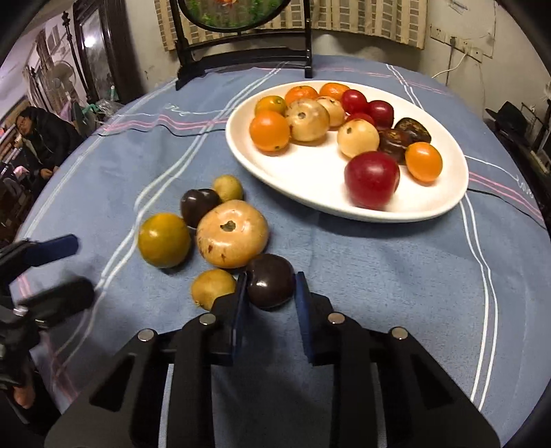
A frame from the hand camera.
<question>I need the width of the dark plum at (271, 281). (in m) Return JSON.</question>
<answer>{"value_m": 0.026}</answer>
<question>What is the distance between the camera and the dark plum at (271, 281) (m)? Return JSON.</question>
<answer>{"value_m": 0.110}</answer>
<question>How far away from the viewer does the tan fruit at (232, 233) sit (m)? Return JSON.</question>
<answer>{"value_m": 0.124}</answer>
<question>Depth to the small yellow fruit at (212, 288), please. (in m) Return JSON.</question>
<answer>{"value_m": 0.109}</answer>
